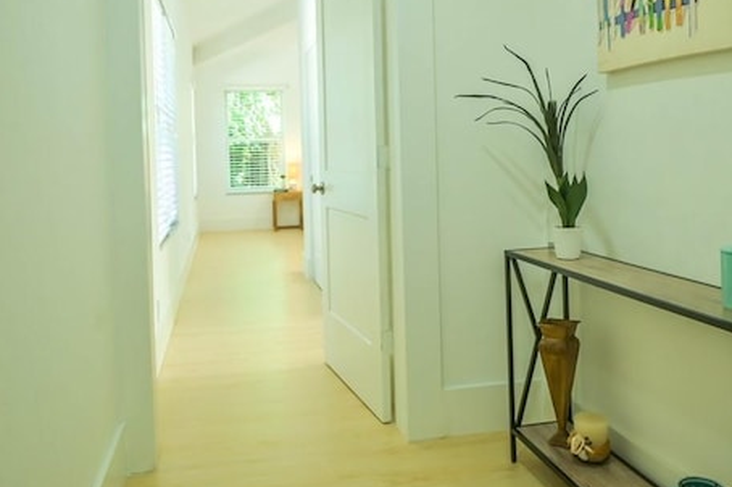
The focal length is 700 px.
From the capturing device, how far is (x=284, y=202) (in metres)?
11.2

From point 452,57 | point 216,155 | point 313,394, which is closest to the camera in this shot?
point 452,57

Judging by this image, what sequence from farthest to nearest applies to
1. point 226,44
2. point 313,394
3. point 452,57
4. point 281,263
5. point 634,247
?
point 226,44 → point 281,263 → point 313,394 → point 452,57 → point 634,247

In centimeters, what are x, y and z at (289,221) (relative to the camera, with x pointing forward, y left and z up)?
(1137, 124, 36)

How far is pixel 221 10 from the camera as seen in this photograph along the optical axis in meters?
8.02

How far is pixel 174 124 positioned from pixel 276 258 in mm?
2283

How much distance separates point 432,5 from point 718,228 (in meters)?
1.32

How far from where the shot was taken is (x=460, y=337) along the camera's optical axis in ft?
8.95

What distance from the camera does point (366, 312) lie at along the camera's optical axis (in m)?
3.05

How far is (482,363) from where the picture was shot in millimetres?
2755

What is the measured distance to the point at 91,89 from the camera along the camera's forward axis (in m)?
2.07

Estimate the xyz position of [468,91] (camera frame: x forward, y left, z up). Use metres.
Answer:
(2.63, -0.39, 0.58)

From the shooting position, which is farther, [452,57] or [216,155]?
[216,155]

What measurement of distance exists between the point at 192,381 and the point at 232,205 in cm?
800

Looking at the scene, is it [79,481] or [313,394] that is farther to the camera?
[313,394]

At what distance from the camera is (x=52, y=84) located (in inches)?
63.9

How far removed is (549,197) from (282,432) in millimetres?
1383

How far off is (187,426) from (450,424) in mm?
1076

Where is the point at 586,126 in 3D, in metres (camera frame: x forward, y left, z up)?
(2.47, -0.78, 0.41)

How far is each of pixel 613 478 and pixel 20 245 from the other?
1.72m

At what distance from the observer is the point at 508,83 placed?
2.65 meters

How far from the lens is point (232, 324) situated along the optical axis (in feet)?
15.4

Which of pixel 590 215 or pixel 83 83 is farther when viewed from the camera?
pixel 590 215
